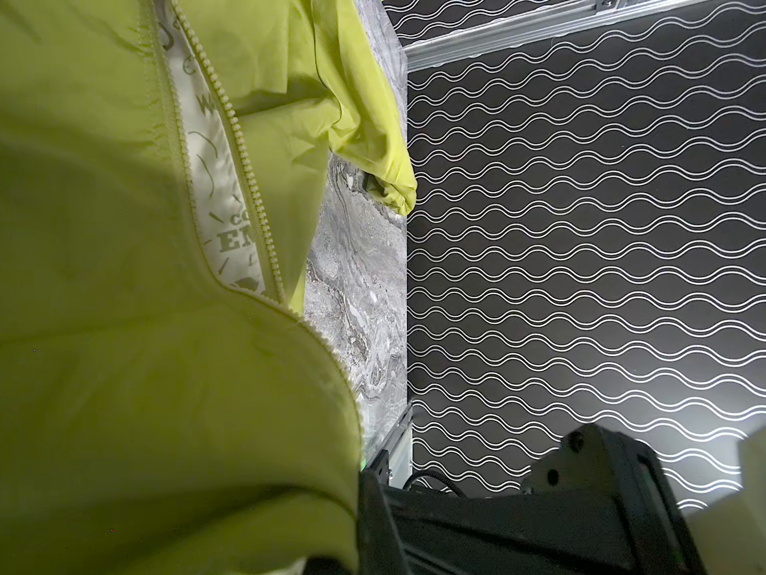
Query: How far must the arm move sideways so the gripper is aligned with the pale zipper at 209,72? (in inches) Tell me briefly.
Result: I'd say 3.1in to the left.
Query: What's the approach distance from the fingertips to the pale zipper at 209,72? (in inches) Tell me briefly.
Result: Something like 5.8in.
